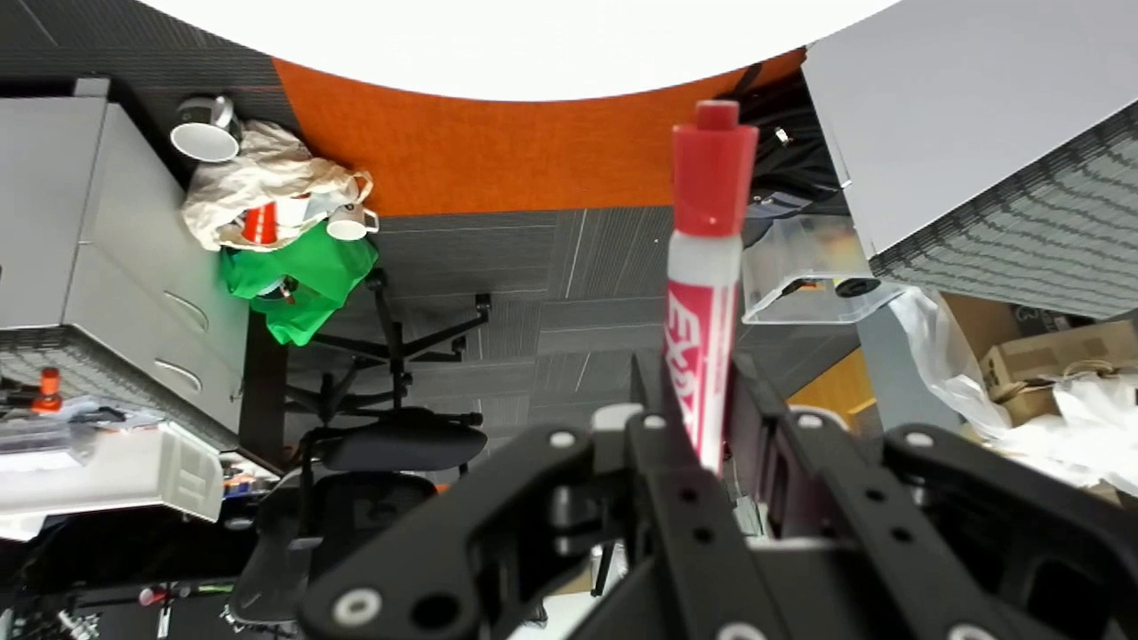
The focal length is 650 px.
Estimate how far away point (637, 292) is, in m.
2.55
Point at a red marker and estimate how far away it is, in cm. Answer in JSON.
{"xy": [713, 143], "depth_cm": 13.7}
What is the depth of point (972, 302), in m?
2.00
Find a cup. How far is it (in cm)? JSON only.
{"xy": [353, 220], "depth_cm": 169.3}
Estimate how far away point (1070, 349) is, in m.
1.78
